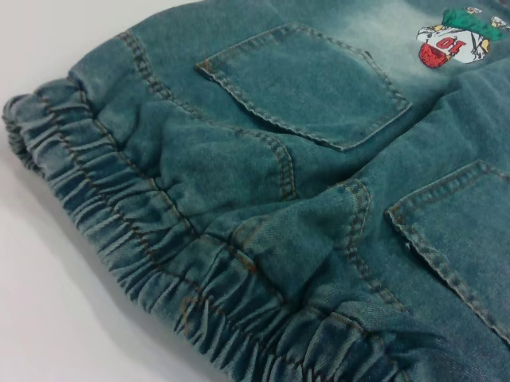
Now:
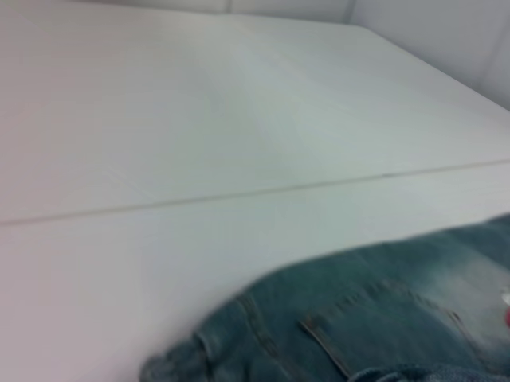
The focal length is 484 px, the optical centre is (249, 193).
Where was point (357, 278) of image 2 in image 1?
[263, 21]
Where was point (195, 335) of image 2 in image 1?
[72, 74]
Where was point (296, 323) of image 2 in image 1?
[194, 66]
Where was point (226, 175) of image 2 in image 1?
out of view
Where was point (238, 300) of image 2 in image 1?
[121, 40]
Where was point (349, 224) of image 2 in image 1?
out of view
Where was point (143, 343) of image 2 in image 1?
[8, 92]
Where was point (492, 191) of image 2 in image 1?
out of view
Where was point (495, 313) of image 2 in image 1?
[407, 50]
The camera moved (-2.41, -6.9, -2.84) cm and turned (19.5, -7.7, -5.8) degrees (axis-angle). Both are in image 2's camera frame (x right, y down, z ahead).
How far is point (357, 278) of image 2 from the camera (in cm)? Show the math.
Match in image 1: (263, 21)
Lens distortion: small
With the camera's turn undone = (263, 21) rotated by (-19.5, 7.7, 5.8) degrees = (335, 197)
Parallax in y = 197 - 278 = -81 px
Pixels from centre = 197 - 193 = 4 px
Depth = (focal length * move down - pixels from centre * move ahead) / parallax = (484 * (-6.9) - 4 * (-2.84)) / (-81) = (-3339.6 - (-11.36)) / (-81) = -3328.24 / (-81) = 41.1 cm
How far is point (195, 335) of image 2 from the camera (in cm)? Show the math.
Match in image 1: (72, 74)
Lens distortion: small
With the camera's turn undone = (72, 74) rotated by (-19.5, 7.7, 5.8) degrees = (151, 229)
Parallax in y = 229 - 335 = -106 px
Pixels from centre = 229 - 193 = 36 px
Depth = (focal length * move down - pixels from centre * move ahead) / parallax = (484 * (-6.9) - 36 * (-2.84)) / (-106) = (-3339.6 - (-102.24)) / (-106) = -3237.36 / (-106) = 30.5 cm
